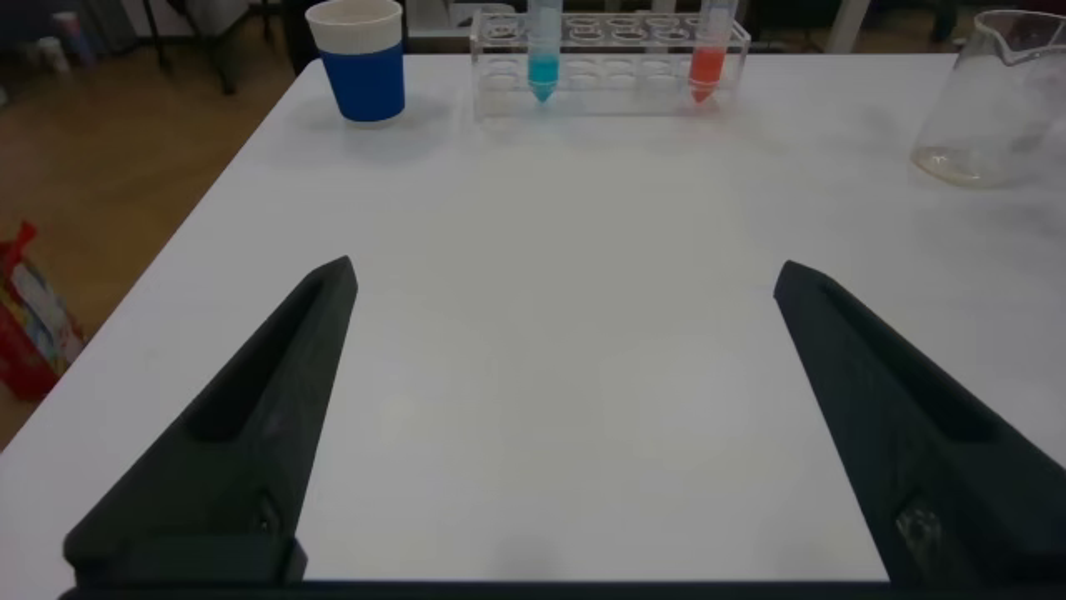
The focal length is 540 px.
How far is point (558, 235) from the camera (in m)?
0.372
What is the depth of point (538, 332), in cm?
30.8
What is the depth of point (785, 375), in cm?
28.5
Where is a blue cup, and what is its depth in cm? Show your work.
Pixel: (357, 30)
Edges: (323, 63), (401, 62)
Size in the image = √((401 − 323)² + (63 − 62)²) = 78 px
Real size ≈ 6.4 cm
Distance = focal length × real size ÷ size in the image = 540 × 6.4 ÷ 78 = 44.3 cm
